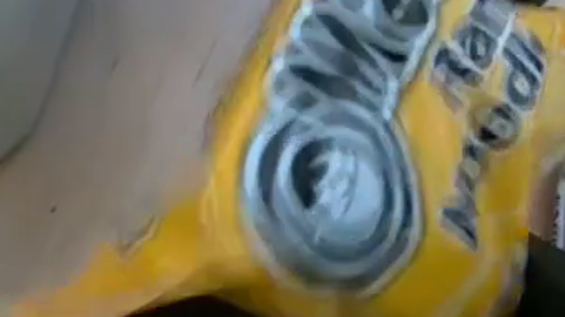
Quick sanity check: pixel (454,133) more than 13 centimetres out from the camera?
no
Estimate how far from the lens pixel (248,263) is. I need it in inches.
I'd estimate 2.5 inches.
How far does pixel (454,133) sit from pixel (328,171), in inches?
About 0.9 inches, straight-line.
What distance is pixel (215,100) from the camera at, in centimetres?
The depth is 16.2 centimetres.
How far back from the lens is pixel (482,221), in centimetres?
Somewhere near 7.5 centimetres.
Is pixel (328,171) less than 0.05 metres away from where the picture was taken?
no
